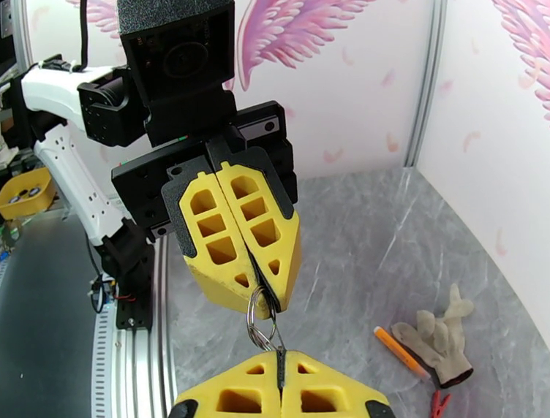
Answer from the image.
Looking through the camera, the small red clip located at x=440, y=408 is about 0.34 metres away.
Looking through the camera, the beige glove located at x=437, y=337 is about 0.42 metres away.
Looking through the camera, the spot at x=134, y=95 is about 0.21 metres away.
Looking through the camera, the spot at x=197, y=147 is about 0.15 metres away.
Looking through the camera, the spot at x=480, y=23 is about 0.50 metres away.
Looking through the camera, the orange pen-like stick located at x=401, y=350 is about 0.43 metres away.
